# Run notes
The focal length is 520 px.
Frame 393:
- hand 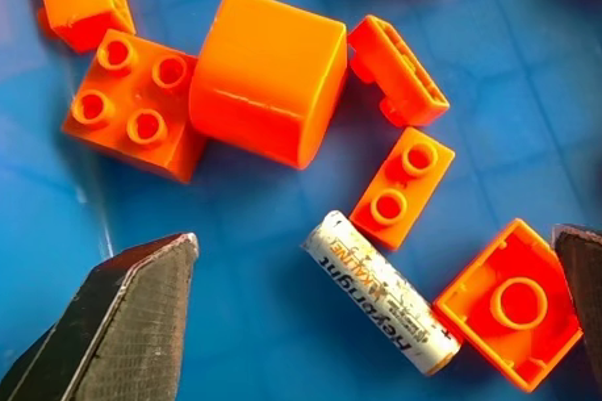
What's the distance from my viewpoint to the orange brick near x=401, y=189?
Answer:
About 135 millimeters.
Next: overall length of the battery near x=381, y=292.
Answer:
About 46 millimeters.
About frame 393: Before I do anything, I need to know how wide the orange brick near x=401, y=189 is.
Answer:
About 15 millimeters.
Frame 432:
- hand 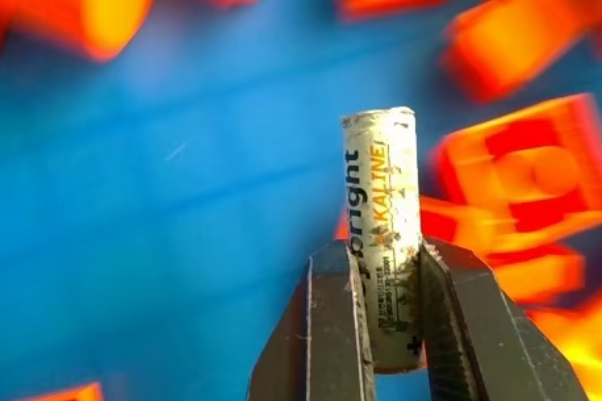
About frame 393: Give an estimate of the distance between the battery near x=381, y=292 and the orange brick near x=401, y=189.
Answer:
About 28 millimeters.
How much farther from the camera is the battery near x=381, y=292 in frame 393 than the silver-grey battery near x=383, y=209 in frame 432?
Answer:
33 millimeters.
